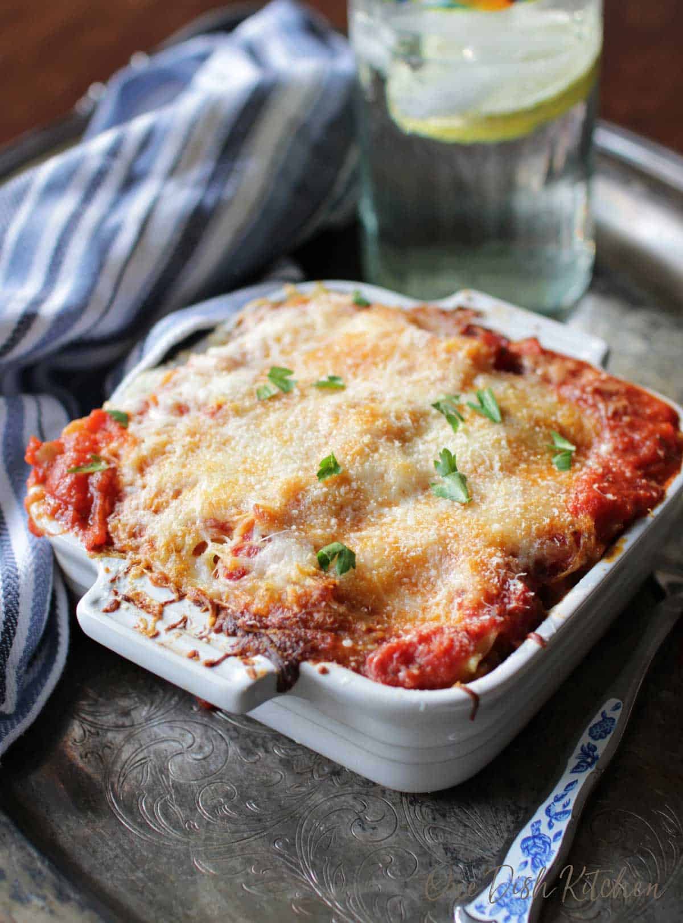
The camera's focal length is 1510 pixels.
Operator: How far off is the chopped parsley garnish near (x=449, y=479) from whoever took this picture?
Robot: 41.3 cm
